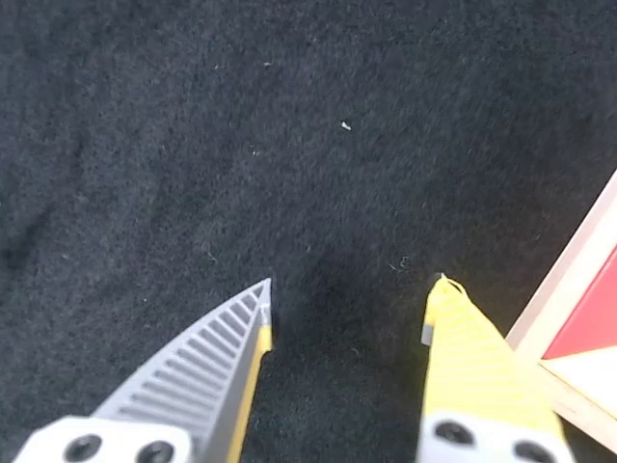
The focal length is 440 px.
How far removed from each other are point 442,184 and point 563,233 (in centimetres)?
4.7

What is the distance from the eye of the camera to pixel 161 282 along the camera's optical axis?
0.15 m

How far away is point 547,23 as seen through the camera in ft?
0.50

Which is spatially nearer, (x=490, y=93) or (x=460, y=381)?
(x=460, y=381)

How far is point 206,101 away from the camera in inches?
5.71

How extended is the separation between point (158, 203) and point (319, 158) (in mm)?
55

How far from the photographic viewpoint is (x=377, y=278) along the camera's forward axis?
5.92 inches

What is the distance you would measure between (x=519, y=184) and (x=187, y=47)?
121 millimetres

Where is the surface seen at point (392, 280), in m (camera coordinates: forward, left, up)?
(0.151, -0.033, -0.019)

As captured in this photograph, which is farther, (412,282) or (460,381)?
(412,282)

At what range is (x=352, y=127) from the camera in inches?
5.84

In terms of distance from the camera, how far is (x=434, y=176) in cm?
15.0

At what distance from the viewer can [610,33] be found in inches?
6.02

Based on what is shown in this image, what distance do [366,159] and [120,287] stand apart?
3.65 inches

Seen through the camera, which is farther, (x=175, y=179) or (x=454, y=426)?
(x=175, y=179)

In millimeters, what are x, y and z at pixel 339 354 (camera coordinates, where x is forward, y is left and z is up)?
(151, -14, -44)

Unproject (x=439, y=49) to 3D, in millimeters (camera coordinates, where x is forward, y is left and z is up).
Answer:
(149, -48, 60)

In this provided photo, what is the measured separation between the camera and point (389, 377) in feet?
0.50

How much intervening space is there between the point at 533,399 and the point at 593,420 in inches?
3.97

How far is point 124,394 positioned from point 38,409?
0.277ft

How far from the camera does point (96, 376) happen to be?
0.476 ft
